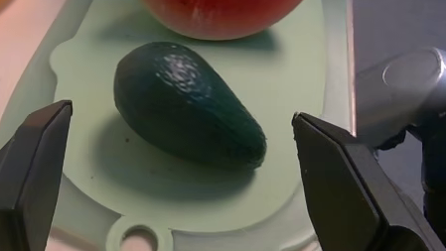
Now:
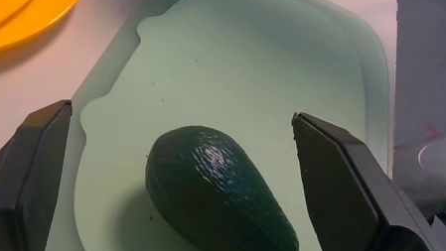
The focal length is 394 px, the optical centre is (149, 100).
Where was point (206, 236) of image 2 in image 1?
[175, 139]
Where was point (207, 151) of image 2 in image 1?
[166, 59]
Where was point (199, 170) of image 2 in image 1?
[159, 75]
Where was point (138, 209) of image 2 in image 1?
[114, 135]
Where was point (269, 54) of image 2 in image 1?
out of view
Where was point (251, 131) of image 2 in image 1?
[216, 52]
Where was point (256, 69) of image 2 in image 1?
out of view
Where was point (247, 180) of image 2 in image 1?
[207, 80]
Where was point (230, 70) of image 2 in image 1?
hidden
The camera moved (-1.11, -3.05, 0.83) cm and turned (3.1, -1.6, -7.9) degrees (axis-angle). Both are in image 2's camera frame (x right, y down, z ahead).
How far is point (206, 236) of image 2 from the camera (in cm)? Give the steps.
Same point in image 1: (175, 139)
Lens distortion: small
Without the rotation = (175, 139) rotated by (-3.1, 1.6, 7.9) degrees = (179, 165)
Parallax in y = 165 - 236 = -71 px
Pixels from centre = 165 - 100 = 65 px
Depth = (focal length · move down - pixels from centre · move ahead) / parallax = (394 · (-3.05) - 65 · 0.83) / (-71) = (-1201.7 - 53.95) / (-71) = -1255.65 / (-71) = 17.7 cm
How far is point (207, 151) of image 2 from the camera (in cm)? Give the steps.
Same point in image 1: (166, 59)
Lens distortion: small
Without the rotation = (166, 59) rotated by (-3.1, 1.6, 7.9) degrees = (181, 84)
Parallax in y = 84 - 151 = -67 px
Pixels from centre = 84 - 100 = -16 px
Depth = (focal length · move down - pixels from centre · move ahead) / parallax = (394 · (-3.05) - (-16) · 0.83) / (-67) = (-1201.7 - (-13.28)) / (-67) = -1188.42 / (-67) = 17.7 cm
